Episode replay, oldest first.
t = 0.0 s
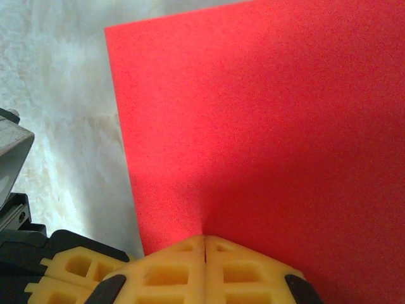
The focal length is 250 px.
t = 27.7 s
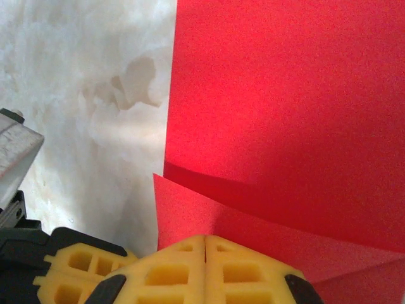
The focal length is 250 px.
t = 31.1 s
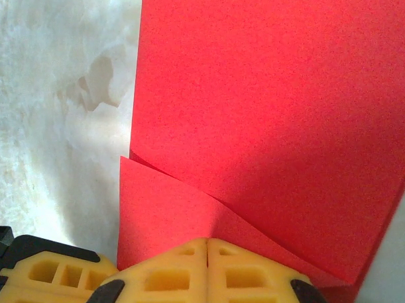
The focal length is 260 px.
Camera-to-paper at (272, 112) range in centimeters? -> approx. 7.5 cm
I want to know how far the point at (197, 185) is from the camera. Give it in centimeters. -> approx. 9.7 cm
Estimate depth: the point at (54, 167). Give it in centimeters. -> approx. 19.7 cm
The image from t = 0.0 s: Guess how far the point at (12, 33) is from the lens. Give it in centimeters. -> approx. 26.7 cm
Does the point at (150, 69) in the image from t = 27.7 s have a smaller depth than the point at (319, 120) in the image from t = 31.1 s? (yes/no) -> no
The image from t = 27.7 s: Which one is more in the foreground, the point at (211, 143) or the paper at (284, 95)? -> the paper at (284, 95)
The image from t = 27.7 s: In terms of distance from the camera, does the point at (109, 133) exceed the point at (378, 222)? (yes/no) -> yes
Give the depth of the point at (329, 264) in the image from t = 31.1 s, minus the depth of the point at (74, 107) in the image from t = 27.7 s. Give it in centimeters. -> -11.4 cm
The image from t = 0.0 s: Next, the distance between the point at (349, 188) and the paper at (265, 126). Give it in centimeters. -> approx. 2.6 cm
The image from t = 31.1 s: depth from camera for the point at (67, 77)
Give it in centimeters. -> approx. 16.5 cm
